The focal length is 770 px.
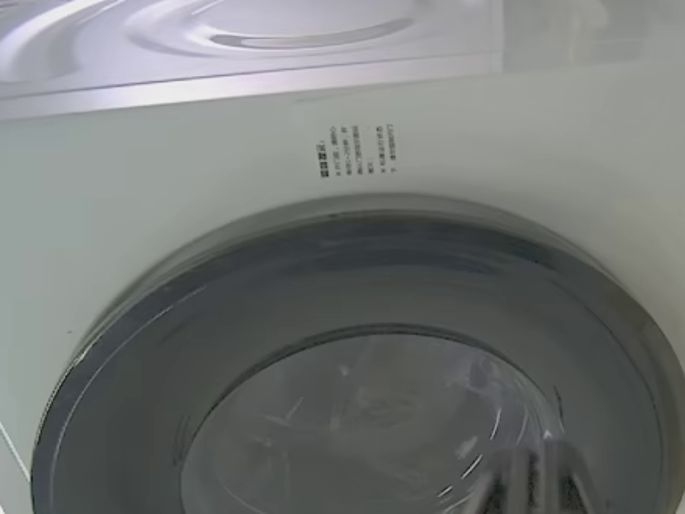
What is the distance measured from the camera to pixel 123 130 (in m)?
0.403

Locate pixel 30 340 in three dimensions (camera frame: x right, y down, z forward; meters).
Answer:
(-0.161, 0.046, 0.451)

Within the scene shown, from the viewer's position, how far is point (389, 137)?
40.1cm

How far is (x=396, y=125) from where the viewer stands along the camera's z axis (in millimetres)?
402

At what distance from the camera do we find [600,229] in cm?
41.7

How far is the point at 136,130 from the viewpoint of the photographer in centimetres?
40.3

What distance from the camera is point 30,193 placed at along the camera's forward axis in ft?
1.380

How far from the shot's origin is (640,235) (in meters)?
0.417

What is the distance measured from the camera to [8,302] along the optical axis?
0.444m

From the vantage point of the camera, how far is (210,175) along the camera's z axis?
1.343 feet

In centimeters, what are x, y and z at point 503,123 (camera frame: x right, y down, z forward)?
(8.2, -6.9, 40.0)
